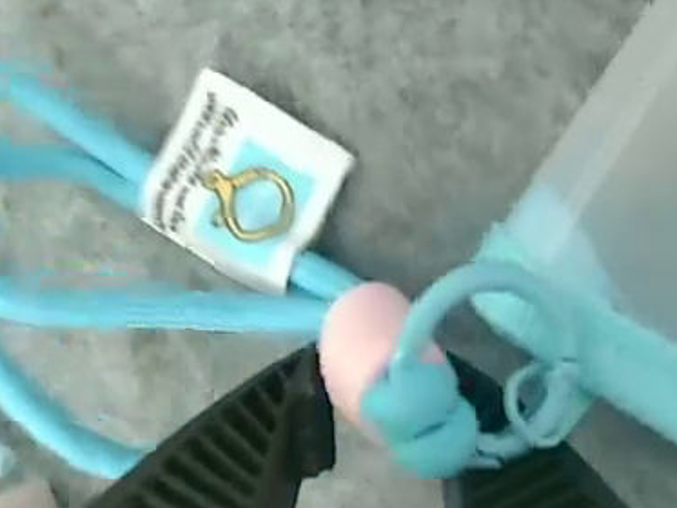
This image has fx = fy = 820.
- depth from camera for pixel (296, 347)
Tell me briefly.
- Pixel (296, 347) has a depth from the camera of 141 mm.
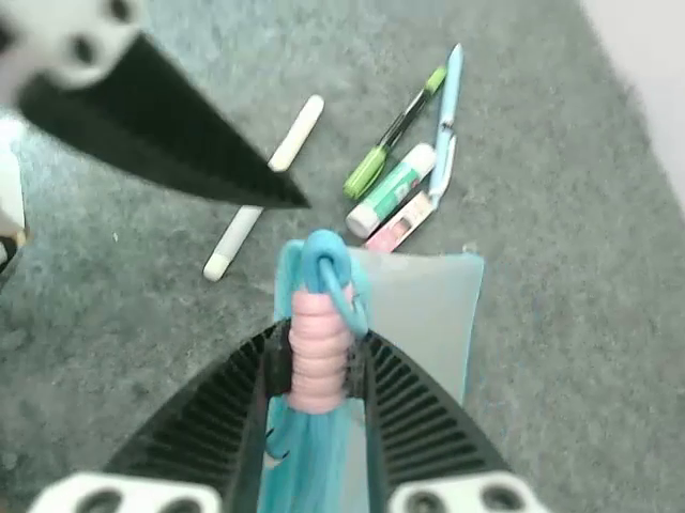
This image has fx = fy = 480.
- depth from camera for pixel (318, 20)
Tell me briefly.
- Pixel (318, 20) has a depth from the camera of 353 mm.
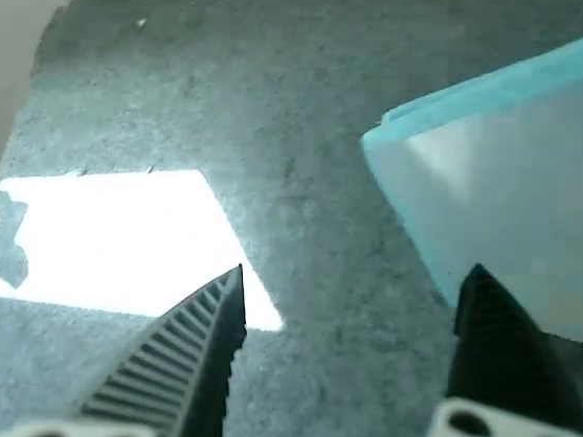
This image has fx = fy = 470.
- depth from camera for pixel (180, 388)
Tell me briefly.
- Pixel (180, 388) has a depth from the camera of 86 mm.
